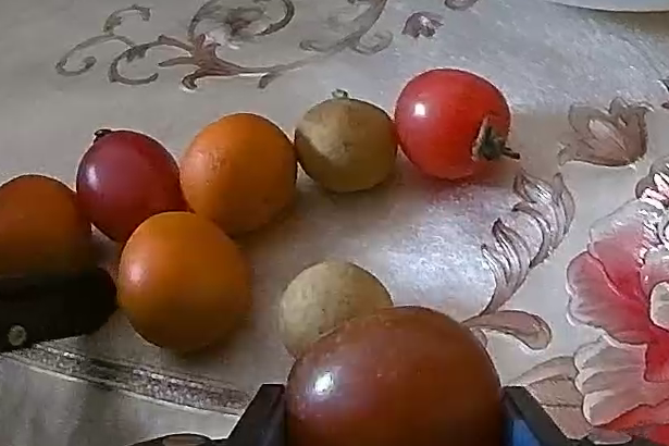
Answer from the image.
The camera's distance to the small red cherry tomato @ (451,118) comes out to 19.9 centimetres.
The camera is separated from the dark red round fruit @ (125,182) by 20.5 centimetres.
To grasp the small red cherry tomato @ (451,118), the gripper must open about 2.9 centimetres.
